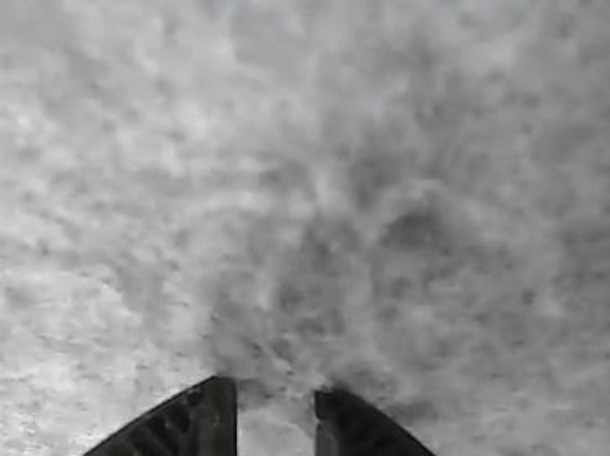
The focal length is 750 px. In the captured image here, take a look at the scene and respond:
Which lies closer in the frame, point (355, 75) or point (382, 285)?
point (355, 75)

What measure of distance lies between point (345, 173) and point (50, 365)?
0.201 feet

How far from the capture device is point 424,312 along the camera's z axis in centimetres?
9.3

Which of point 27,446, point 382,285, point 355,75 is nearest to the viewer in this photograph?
point 355,75

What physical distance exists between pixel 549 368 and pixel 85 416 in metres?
0.07

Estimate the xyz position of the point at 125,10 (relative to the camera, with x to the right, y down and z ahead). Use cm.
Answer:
(-1.6, -1.9, 6.8)

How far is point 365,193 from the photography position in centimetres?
8.0

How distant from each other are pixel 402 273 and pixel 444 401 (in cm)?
2.8

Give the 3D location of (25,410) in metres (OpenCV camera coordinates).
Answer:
(-0.046, 0.030, 0.122)

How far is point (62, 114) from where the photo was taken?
7.8 centimetres

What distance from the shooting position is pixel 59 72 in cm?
7.4

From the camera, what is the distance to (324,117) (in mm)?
74

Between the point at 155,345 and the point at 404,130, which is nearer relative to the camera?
the point at 404,130

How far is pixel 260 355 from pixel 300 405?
13mm

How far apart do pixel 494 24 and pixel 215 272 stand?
0.04 metres

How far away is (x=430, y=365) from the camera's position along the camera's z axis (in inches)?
3.98

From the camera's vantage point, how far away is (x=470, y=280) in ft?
0.29

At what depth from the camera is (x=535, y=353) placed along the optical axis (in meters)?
0.10

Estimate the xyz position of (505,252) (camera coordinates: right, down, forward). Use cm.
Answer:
(2.2, 0.3, 8.4)

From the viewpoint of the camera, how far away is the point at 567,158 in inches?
2.91

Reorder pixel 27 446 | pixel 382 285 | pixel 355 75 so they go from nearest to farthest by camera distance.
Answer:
1. pixel 355 75
2. pixel 382 285
3. pixel 27 446
